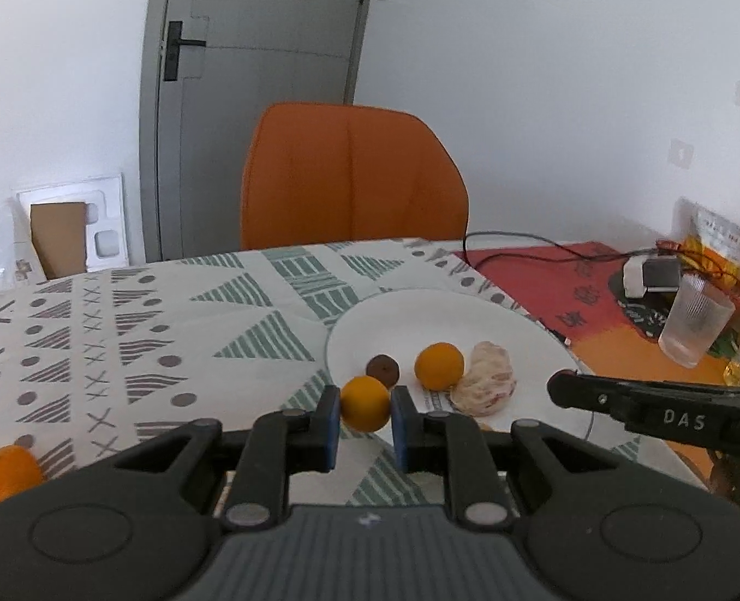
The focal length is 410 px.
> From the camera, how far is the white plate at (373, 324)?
335 millimetres.
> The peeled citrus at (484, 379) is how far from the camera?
307 millimetres.
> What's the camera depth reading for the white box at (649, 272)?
535 millimetres.
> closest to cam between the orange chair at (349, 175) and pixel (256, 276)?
Pixel (256, 276).
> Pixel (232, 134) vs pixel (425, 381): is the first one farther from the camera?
Yep.
